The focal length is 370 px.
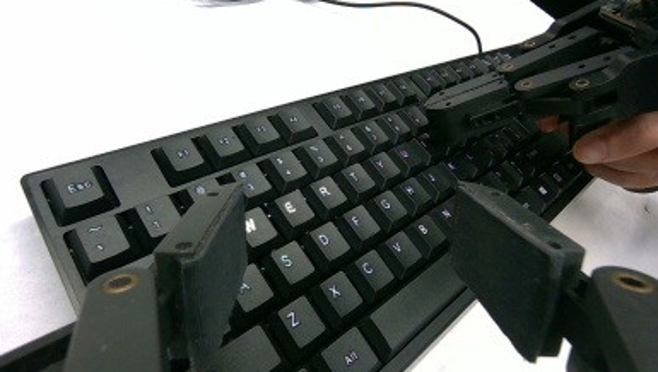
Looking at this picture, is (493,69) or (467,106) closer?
(467,106)

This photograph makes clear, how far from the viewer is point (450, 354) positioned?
0.163 meters

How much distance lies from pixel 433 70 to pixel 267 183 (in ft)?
0.534

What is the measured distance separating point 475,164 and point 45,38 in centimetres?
24.1

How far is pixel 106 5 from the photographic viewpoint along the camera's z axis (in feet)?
0.706

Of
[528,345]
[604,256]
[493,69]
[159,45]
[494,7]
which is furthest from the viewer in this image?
[494,7]

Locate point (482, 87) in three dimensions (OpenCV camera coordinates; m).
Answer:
(0.083, -0.053, 0.201)

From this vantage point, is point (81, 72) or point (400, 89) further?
point (400, 89)

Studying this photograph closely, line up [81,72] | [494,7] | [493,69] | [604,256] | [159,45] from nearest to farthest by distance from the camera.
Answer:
1. [81,72]
2. [159,45]
3. [604,256]
4. [493,69]
5. [494,7]

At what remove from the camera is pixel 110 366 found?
0.159 feet

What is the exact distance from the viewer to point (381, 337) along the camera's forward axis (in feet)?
0.450

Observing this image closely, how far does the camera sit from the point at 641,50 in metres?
0.163

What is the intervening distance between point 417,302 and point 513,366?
62 mm

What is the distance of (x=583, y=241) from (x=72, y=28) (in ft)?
1.085

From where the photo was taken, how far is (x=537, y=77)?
186 millimetres

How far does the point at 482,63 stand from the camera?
29.3 cm

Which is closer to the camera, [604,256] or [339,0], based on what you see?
[604,256]

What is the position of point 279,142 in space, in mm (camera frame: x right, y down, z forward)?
(-23, -20, 171)

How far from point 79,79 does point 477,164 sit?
0.215 metres

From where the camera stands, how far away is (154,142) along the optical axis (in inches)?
5.85

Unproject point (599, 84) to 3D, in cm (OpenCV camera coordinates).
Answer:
(11.9, -4.5, 16.5)

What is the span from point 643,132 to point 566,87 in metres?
0.043

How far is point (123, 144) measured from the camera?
165 mm
